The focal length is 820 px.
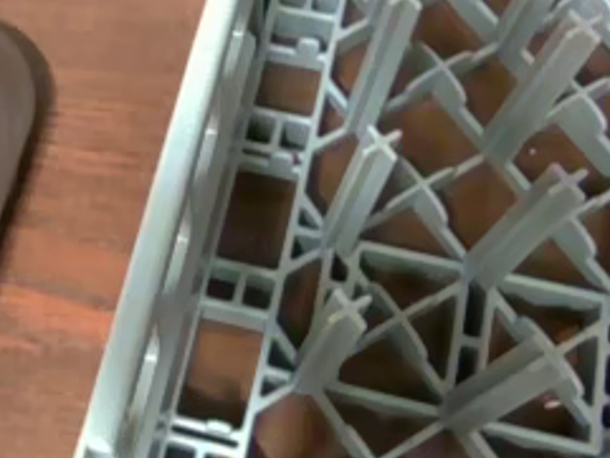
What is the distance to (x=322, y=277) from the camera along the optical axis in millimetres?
310

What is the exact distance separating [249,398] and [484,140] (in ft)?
0.449

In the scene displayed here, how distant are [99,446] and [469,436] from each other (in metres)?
0.146

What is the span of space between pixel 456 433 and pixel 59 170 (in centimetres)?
18.4

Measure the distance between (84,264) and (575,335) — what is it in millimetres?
182

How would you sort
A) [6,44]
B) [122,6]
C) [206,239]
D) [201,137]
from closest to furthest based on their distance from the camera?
[201,137]
[206,239]
[6,44]
[122,6]

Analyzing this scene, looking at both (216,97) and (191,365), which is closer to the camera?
(216,97)

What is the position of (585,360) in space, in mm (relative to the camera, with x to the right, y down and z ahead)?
(96, 47, 311)

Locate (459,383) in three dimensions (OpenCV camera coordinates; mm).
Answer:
(52, 55, 303)

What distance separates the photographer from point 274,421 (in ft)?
0.975

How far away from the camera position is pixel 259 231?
32.5cm

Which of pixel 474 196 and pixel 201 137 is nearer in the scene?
pixel 201 137

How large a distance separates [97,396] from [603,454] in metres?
0.182

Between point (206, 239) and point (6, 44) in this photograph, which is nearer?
point (206, 239)

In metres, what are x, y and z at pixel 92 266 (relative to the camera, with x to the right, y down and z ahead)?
(-0.084, 0.015, 0.318)

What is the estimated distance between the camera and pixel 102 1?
0.369 metres

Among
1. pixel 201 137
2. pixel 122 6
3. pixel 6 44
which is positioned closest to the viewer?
pixel 201 137

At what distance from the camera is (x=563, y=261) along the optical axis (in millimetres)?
332

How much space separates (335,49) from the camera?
35.2cm

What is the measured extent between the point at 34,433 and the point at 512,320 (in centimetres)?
17.7

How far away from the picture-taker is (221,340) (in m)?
0.309

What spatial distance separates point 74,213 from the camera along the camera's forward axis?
0.325 metres

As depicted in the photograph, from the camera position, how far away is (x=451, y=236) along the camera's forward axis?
322mm
